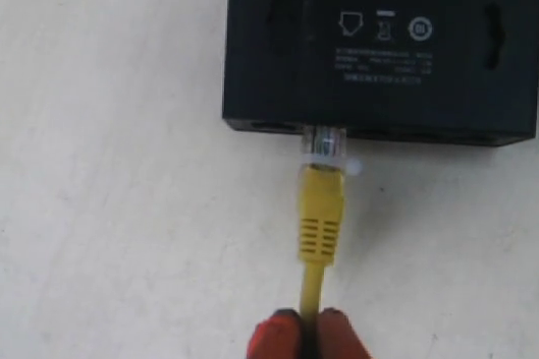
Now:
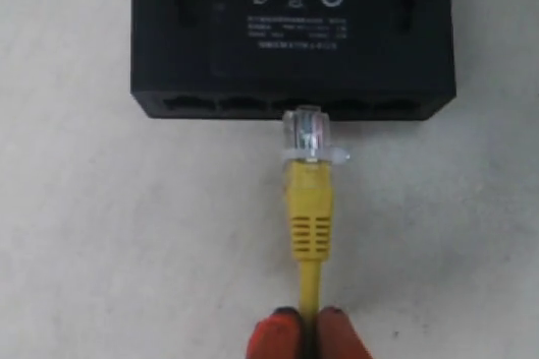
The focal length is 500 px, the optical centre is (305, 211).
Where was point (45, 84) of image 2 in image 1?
[151, 136]
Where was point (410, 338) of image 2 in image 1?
[501, 356]
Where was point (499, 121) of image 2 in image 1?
out of view
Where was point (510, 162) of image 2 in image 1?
out of view
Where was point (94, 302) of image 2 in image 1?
[212, 334]
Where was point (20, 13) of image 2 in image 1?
[121, 67]
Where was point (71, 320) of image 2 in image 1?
[195, 351]
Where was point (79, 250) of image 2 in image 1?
[196, 288]
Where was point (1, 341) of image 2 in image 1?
out of view
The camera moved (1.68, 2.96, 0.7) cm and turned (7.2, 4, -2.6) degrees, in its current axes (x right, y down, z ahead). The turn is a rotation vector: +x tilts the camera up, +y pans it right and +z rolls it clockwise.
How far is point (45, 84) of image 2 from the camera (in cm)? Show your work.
Match in image 1: (151, 136)
Lens distortion: small
Without the rotation = (151, 136) rotated by (-7.2, -4, 2.6) degrees = (116, 191)
Disparity in y = 191 − 84 = 107 px
Pixels from centre = 191 − 211 = -20 px
Depth = (focal length × move down − pixels from centre × move ahead) ÷ disparity = (500 × 2.96 − (-20) × 0.7) ÷ 107 = (1480 − (-14)) ÷ 107 = 1494 ÷ 107 = 14.0 cm
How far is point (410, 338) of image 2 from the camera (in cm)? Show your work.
Match in image 1: (501, 356)
Lens distortion: small
Without the rotation = (501, 356) rotated by (-7.2, -4, 2.6) degrees = (461, 431)
Disparity in y = 431 − 338 = 93 px
Pixels from centre = 431 − 211 = 220 px
Depth = (focal length × move down − pixels from centre × move ahead) ÷ disparity = (500 × 2.96 − 220 × 0.7) ÷ 93 = (1480 − 154) ÷ 93 = 1326 ÷ 93 = 14.3 cm
